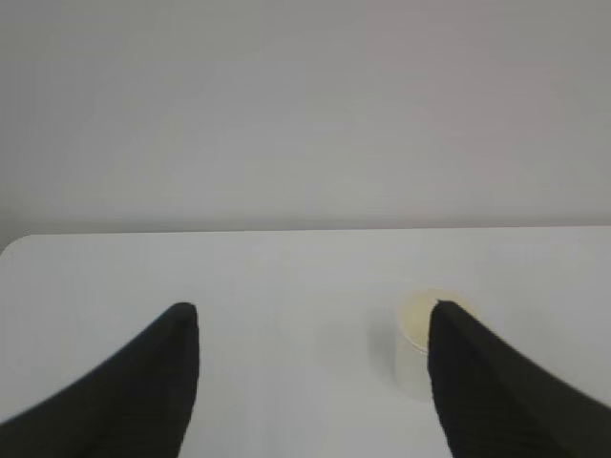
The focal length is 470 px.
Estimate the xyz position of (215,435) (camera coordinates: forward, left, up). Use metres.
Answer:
(0.398, 0.076, -0.187)

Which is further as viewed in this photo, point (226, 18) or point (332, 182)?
point (332, 182)

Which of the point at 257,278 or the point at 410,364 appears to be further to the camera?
the point at 257,278

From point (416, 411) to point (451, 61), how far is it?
35.6cm

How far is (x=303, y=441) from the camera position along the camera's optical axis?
15.58 inches

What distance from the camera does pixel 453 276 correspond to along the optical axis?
0.551m

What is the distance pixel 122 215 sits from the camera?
0.642 meters

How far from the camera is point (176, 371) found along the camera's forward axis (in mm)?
96

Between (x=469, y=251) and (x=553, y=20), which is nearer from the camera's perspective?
(x=553, y=20)

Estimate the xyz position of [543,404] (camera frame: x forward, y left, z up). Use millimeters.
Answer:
(71, -36, -29)

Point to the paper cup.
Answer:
[420, 348]

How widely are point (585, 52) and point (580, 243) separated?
0.236 m

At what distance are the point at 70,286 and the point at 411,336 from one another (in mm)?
382

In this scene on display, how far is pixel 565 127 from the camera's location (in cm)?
55.9

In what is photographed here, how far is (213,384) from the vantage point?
0.437m

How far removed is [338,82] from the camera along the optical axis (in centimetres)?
52.3

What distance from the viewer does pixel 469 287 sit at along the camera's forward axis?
53.7cm

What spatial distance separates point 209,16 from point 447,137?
302 millimetres
